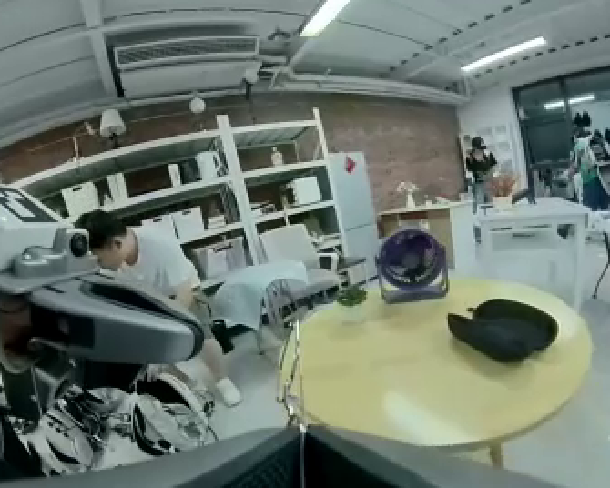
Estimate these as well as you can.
The distance from the camera to the surface at (445, 57) is 318.2 cm.
The surface at (445, 57) lies at a distance from the surface at (523, 314) of about 411.4 cm.
The z-distance from the camera to the surface at (323, 148) is 282.5 cm.
